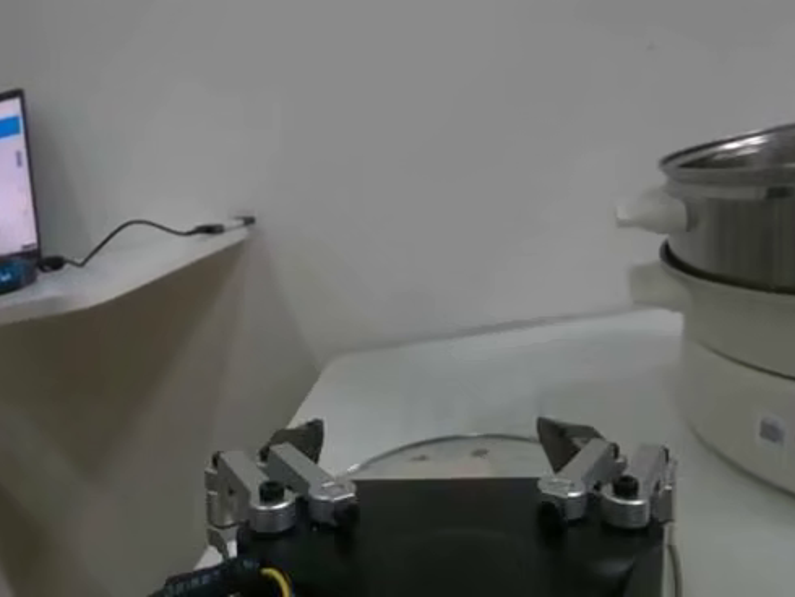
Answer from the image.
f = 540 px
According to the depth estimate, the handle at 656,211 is 37.6 cm from the camera.
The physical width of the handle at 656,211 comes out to 4.6 cm.
